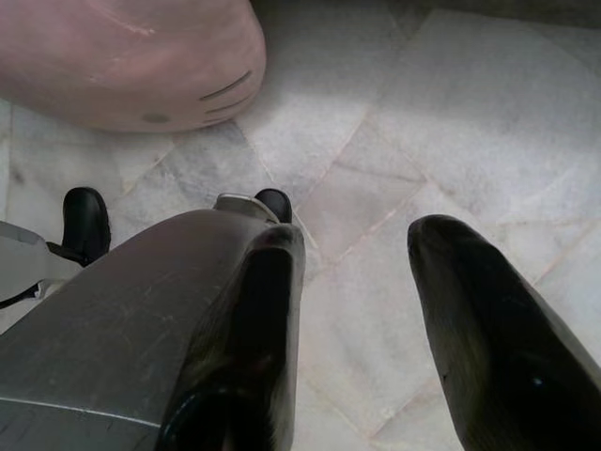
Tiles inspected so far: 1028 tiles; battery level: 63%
Q: Which is farther out, the spot at (x=132, y=57) or the point at (x=244, y=112)?
A: the point at (x=244, y=112)
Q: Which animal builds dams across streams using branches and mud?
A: The beaver
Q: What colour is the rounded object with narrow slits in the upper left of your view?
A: Pink
Q: what's the real distance the point at (x=531, y=303) to the spot at (x=132, y=57)
Answer in inches.
A: 14.4 inches
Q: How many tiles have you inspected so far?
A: 1028 tiles
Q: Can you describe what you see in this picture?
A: My gripper is pointing down at a pale stone-tiled floor, with a smooth rounded object at the upper left and parts of a grey structure at the lower left.
Q: Between the point at (x=393, y=394) and the point at (x=508, y=59), how far is it (inches)?
A: 22.2 inches
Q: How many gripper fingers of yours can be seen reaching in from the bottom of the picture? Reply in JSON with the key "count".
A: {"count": 2}
